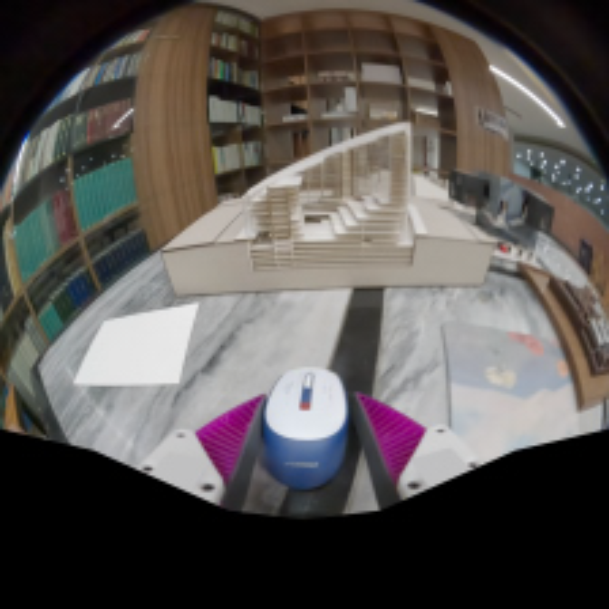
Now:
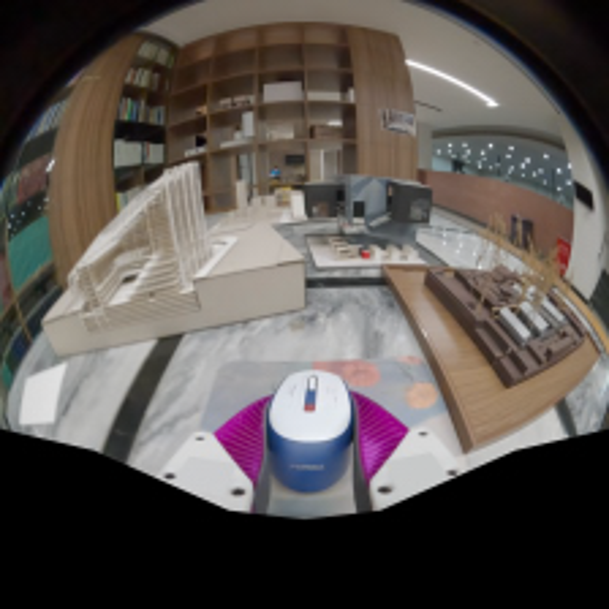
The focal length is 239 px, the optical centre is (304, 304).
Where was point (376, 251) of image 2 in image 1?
[512, 248]
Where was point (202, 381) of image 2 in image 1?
[430, 337]
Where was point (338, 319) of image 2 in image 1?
[507, 300]
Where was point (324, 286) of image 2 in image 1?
hidden
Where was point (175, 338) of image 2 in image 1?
[375, 290]
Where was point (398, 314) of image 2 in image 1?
[539, 305]
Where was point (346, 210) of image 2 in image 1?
[490, 205]
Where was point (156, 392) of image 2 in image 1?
[381, 345]
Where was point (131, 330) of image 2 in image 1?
[324, 274]
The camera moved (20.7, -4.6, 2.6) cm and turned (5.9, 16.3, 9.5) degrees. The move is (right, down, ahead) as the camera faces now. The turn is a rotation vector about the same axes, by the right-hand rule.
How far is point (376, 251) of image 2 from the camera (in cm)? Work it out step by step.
Match in image 1: (512, 248)
Lens distortion: too large to triangulate
Estimated depth ≈ 56.7 cm
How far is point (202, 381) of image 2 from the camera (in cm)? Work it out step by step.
Match in image 1: (430, 337)
Lens distortion: too large to triangulate
Estimated depth ≈ 26.2 cm
